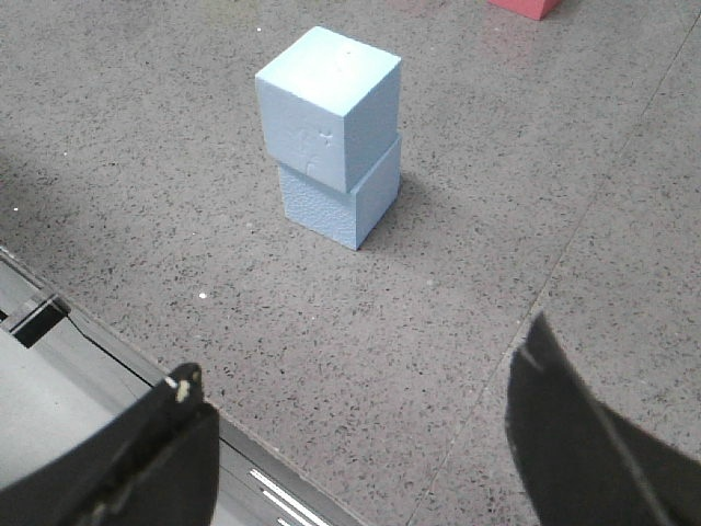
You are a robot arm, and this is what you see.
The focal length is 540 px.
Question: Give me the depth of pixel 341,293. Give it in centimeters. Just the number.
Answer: 35.0

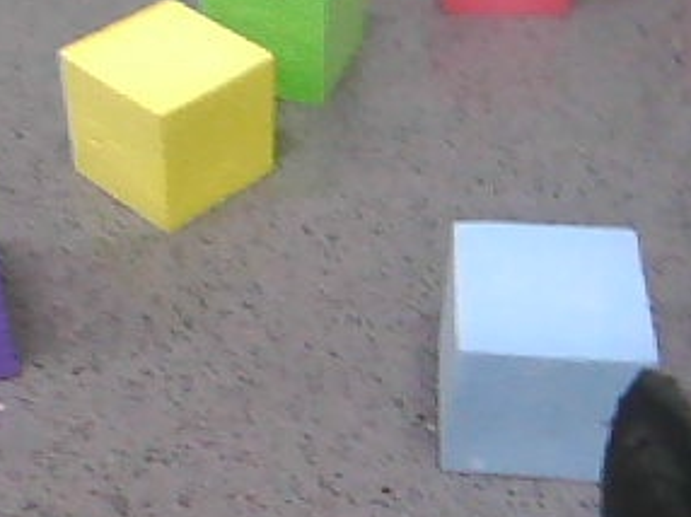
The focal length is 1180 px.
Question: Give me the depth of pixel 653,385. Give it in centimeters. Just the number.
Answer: 10.9

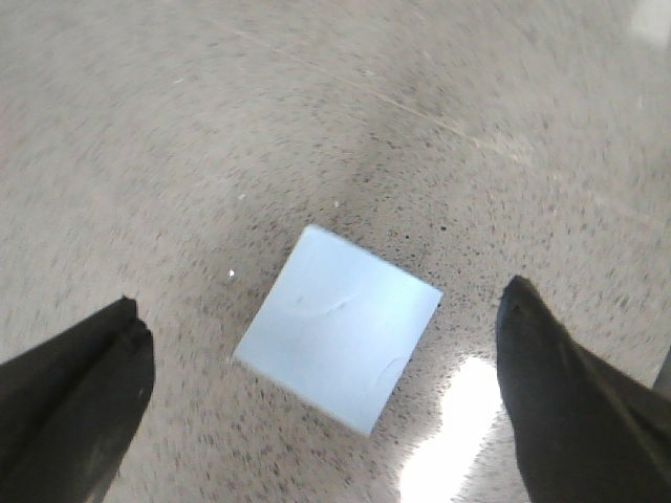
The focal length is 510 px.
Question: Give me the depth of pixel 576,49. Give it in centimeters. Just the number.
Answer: 34.4

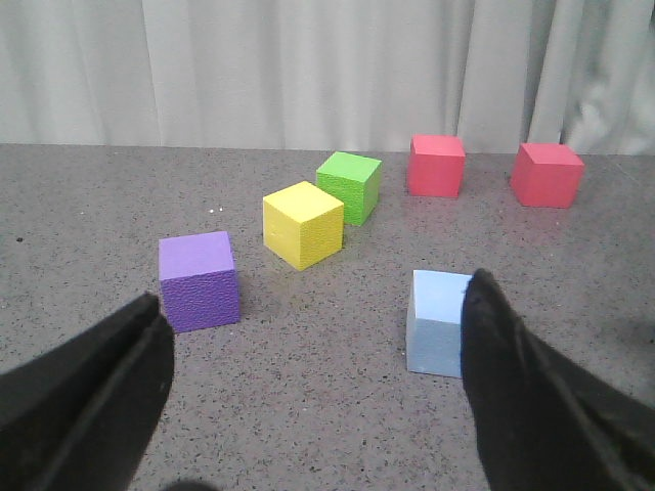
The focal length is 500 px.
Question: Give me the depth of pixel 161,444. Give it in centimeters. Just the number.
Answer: 35.0

